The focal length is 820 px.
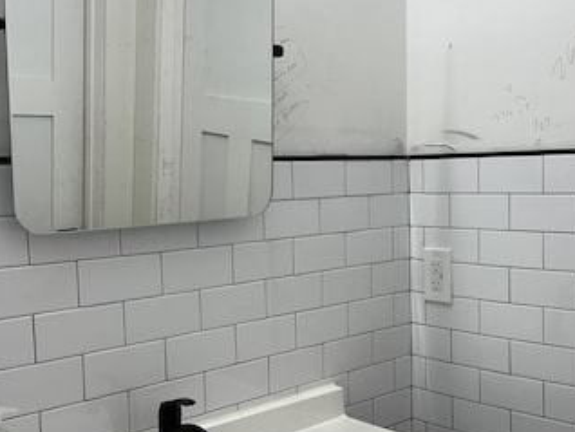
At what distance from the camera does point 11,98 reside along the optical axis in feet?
4.24

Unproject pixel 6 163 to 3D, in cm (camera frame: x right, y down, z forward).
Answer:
(-44, -8, 133)

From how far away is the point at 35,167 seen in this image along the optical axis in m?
1.32

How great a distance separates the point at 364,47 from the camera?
6.17 ft

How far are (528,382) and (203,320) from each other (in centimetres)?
74

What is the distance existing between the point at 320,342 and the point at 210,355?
30 centimetres

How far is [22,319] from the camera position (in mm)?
1344

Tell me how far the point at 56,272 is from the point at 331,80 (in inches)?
29.9

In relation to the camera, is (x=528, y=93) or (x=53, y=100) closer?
(x=53, y=100)

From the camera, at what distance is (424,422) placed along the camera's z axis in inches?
78.6

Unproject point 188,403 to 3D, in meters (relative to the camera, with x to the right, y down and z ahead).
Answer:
(-0.17, 0.32, 1.41)

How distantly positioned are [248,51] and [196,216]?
34cm

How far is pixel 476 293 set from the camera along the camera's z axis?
185 cm

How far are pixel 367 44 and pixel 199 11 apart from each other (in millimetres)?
490

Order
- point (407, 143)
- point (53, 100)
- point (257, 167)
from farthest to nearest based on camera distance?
point (407, 143)
point (257, 167)
point (53, 100)

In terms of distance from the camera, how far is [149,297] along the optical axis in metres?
1.50

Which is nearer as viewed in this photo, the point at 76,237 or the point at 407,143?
the point at 76,237

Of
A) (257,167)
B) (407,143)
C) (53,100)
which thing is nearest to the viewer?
(53,100)

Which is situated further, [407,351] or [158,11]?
[407,351]

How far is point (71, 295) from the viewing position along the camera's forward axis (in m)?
1.40

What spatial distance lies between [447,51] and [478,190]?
1.08 ft

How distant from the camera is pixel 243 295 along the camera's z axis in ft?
5.40

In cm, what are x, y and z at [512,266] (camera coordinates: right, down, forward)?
(50, 11, 178)
